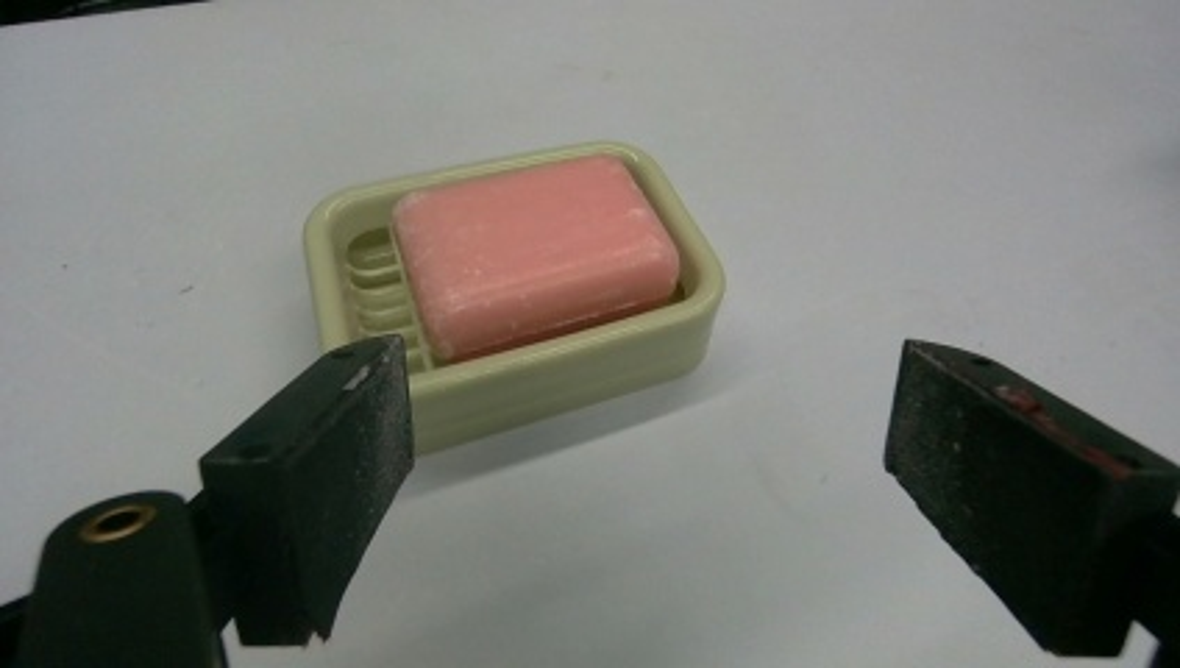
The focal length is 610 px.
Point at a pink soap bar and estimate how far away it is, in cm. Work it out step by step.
Location: (538, 249)
Edges: (413, 283), (657, 218)
Apparent size = √((657 − 413)² + (283 − 218)²) = 253 px
Physical size ≈ 7.4 cm
Depth = focal length × physical size / apparent size = 610 × 7.4 / 253 = 17.8 cm
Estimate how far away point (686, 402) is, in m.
0.200
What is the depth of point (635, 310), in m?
0.185
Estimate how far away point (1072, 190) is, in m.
0.278
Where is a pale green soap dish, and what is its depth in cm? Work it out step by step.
Location: (480, 396)
Edges: (320, 339), (698, 236)
Apparent size = √((698 − 320)² + (339 − 236)²) = 392 px
Physical size ≈ 11.9 cm
Depth = focal length × physical size / apparent size = 610 × 11.9 / 392 = 18.5 cm
